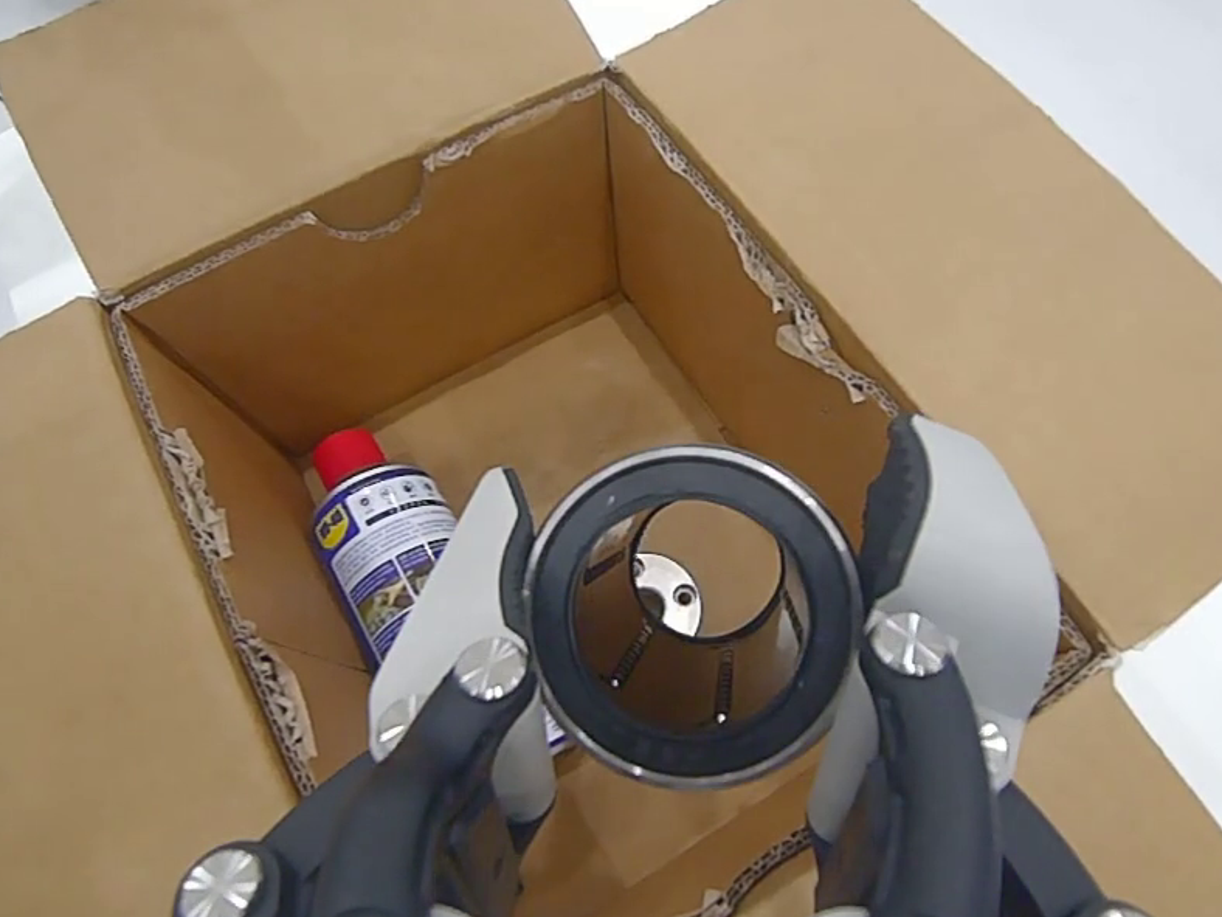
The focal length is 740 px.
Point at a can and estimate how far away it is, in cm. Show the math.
Location: (383, 537)
Opposite edges: (323, 565), (449, 507)
Size in the image = √((449 − 323)² + (565 − 507)²) = 139 px
True size ≈ 6.2 cm
Depth = focal length × true size / size in the image = 740 × 6.2 / 139 = 33.0 cm
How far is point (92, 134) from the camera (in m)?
0.285
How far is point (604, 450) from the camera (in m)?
0.421
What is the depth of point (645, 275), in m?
0.409
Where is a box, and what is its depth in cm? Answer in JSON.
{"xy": [351, 222], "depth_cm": 31.3}
